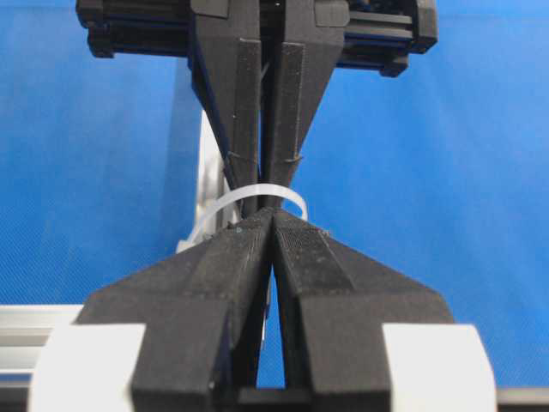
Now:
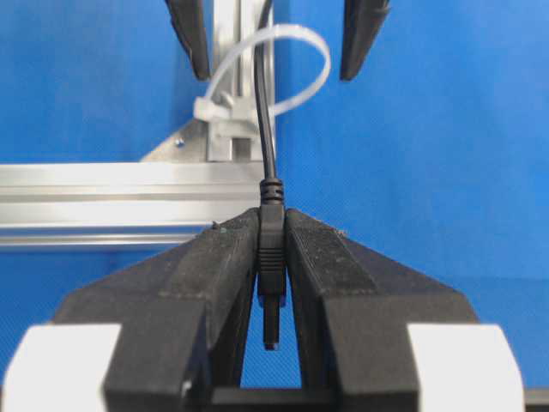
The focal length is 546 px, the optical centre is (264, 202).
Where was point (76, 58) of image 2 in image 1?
[64, 188]
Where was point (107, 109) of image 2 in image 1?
[92, 240]
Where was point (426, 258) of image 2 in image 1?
hidden
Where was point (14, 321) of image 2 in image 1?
out of view
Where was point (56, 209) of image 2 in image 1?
[33, 352]
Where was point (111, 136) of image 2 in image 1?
[94, 269]
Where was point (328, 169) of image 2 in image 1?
hidden
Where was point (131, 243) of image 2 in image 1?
hidden
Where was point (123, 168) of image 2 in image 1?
hidden
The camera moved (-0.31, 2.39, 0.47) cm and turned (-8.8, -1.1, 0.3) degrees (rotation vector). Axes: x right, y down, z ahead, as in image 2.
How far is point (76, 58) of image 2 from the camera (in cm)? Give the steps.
Match in image 1: (64, 188)
Lens distortion: small
Without the rotation = (64, 188) rotated by (8.8, 1.1, -0.3) degrees = (72, 105)
Parallax in y = 105 - 58 = 47 px
Pixels from centre = 105 - 202 = -97 px
Depth = (focal length * move down - pixels from centre * move ahead) / parallax = (546 * 2.39 - (-97) * 0.47) / 47 = (1304.94 - (-45.59)) / 47 = 1350.53 / 47 = 28.7 cm
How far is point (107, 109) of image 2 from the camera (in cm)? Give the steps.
Match in image 1: (92, 240)
Lens distortion: small
Without the rotation = (92, 240) rotated by (8.8, 1.1, -0.3) degrees = (103, 157)
Parallax in y = 157 - 109 = 48 px
Pixels from centre = 157 - 202 = -45 px
Depth = (focal length * move down - pixels from centre * move ahead) / parallax = (546 * 2.39 - (-45) * 0.47) / 48 = (1304.94 - (-21.15)) / 48 = 1326.09 / 48 = 27.6 cm
